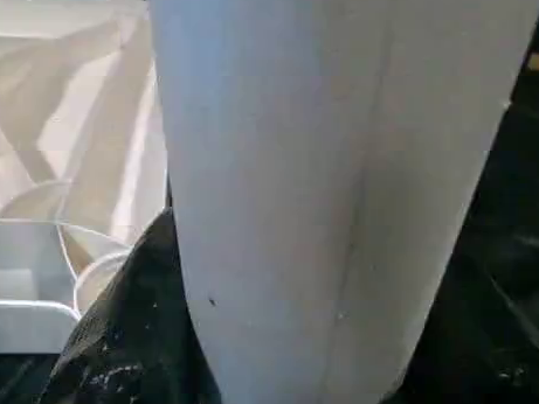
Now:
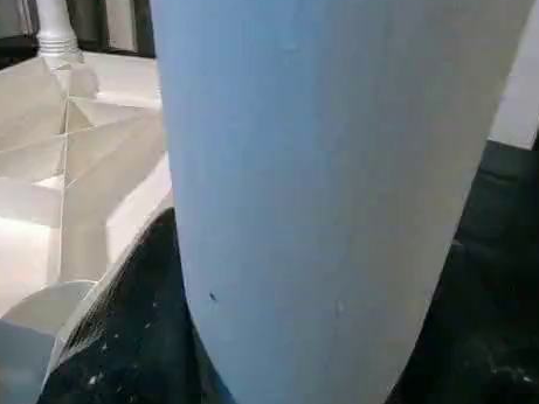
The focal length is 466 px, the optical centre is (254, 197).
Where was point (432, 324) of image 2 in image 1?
on the gripper
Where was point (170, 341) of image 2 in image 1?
on the gripper
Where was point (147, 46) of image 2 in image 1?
out of view
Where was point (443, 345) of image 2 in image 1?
on the gripper
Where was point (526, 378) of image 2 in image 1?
on the gripper
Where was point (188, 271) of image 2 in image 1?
on the gripper
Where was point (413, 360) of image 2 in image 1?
on the gripper
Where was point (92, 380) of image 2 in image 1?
on the gripper
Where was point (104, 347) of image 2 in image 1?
on the gripper
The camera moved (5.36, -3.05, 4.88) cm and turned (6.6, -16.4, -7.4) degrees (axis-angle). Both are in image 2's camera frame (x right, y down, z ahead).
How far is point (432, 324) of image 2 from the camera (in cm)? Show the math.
Match in image 1: it moves with the camera, so can't triangulate
Depth ≈ 7.2 cm
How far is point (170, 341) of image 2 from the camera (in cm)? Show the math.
Match in image 1: it moves with the camera, so can't triangulate
Depth ≈ 6.5 cm
